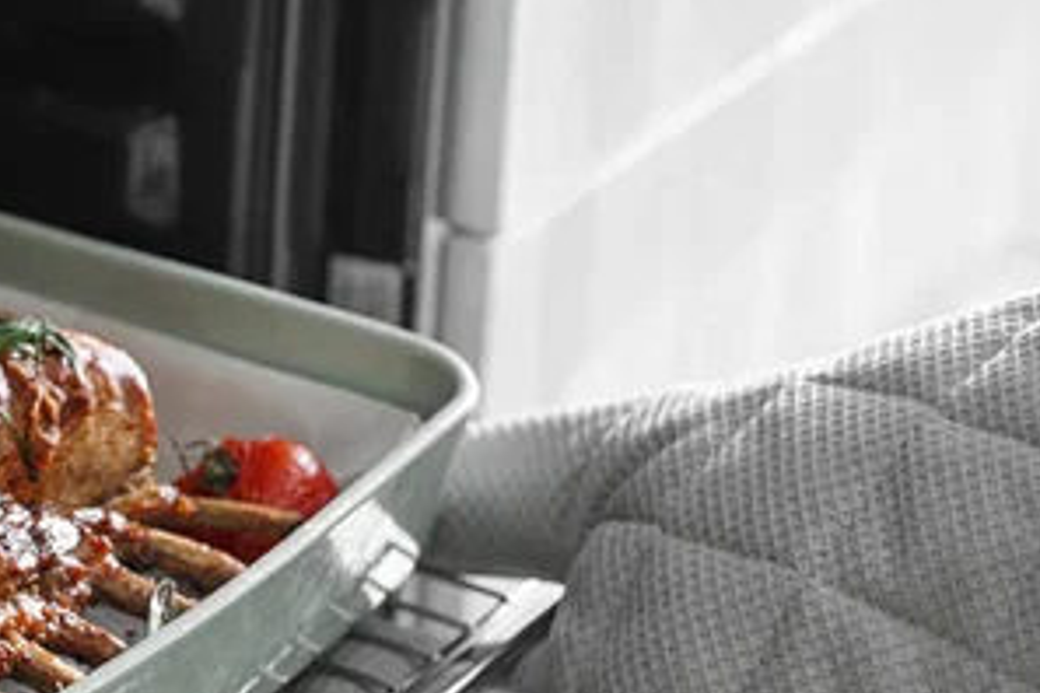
Question: From where this photo was taken, how far away is the red tomato at (257,484)?
a: 0.86 metres
b: 1.50 metres
Answer: b

Question: In the actual world, the spot at (166,215) is how far from the red tomato at (257,484)?
a: 0.24 metres
b: 0.13 metres
c: 0.04 metres
d: 0.08 metres
Answer: b

Question: i need the depth for the spot at (166,215)
a: 3.16 metres
b: 1.60 metres
c: 0.81 metres
Answer: b

Question: At what distance from the camera does the spot at (467,533) appear?
a: 1.56 metres
b: 1.02 metres
c: 0.67 metres
Answer: a

Question: Tell me the distance from the camera to the spot at (884,404).
a: 4.05 metres
b: 2.42 metres
c: 1.45 metres
Answer: c

